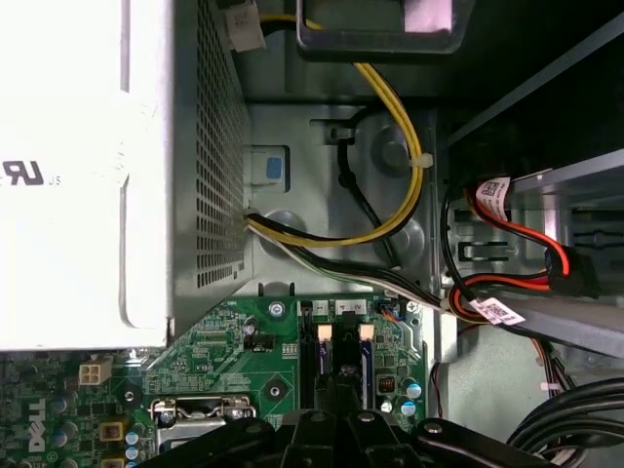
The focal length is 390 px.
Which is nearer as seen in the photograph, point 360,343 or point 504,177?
point 504,177

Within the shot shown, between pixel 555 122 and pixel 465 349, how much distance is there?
14.3 cm

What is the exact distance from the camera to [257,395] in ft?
0.666

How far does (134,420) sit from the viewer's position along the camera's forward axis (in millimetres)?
197

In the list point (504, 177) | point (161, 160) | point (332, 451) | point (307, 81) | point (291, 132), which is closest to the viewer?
point (161, 160)

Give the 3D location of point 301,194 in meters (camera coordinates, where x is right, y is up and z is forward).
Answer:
(-0.005, 0.025, 0.219)

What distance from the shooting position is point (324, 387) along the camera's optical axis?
0.453 ft

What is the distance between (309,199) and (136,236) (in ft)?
0.525

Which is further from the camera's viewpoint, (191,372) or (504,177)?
(191,372)

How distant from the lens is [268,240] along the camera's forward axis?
19.6 cm

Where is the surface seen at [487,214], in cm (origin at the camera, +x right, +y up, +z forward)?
(7.3, 1.0, 15.8)

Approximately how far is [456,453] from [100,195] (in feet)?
0.308

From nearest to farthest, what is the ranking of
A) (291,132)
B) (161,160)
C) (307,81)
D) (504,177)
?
1. (161,160)
2. (504,177)
3. (307,81)
4. (291,132)

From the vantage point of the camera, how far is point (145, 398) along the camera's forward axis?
199 mm

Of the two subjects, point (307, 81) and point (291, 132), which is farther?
point (291, 132)

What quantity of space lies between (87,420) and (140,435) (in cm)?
2.9

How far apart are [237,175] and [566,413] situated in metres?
0.165

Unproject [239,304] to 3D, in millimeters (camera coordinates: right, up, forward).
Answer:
(-38, -34, 204)

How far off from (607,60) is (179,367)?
0.701 feet

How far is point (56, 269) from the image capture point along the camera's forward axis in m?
0.062

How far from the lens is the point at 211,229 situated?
3.93 inches

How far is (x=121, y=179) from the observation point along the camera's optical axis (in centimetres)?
6.3

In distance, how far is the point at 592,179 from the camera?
0.127m
